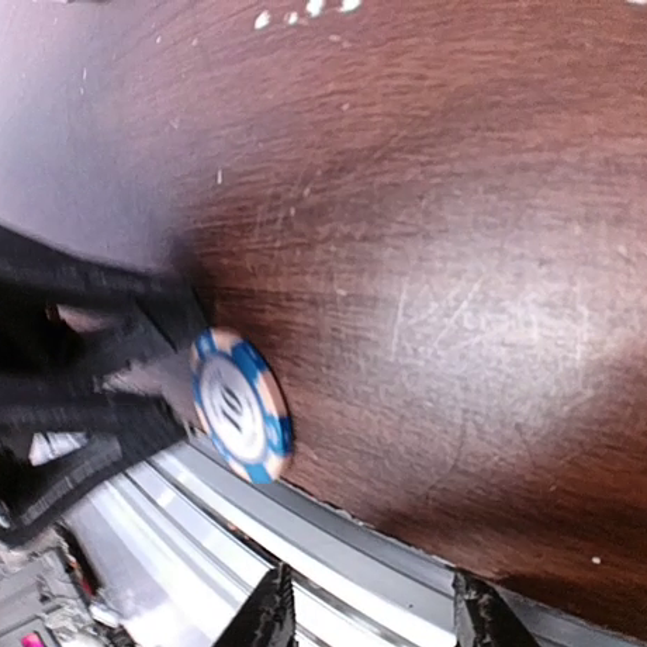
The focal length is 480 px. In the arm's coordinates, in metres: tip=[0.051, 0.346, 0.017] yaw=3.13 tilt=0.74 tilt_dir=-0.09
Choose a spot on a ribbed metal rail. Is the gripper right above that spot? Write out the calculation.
Ribbed metal rail: pixel (374, 542)
Where the gripper would land: (394, 572)
Error right in the image ~ -0.006 m
Error up in the image ~ 0.006 m
Image right, in the arm's axes = (cos(yaw), sin(yaw)) = (cos(3.13), sin(3.13)) = (-1.000, 0.012)
Image up, in the arm's axes = (-sin(yaw), cos(yaw)) = (-0.012, -1.000)
Move = error right * image right + error up * image up = -0.006 * (-1.000, 0.012) + 0.006 * (-0.012, -1.000) = (0.006, -0.006) m
New position = tip + move = (0.051, 0.346) + (0.006, -0.006) = (0.057, 0.340) m
Length of the move = sqrt(0.006**2 + (-0.006)**2) = 0.008 m
Lined up (within 0.02 m)? 0.008 < 0.02, so yes
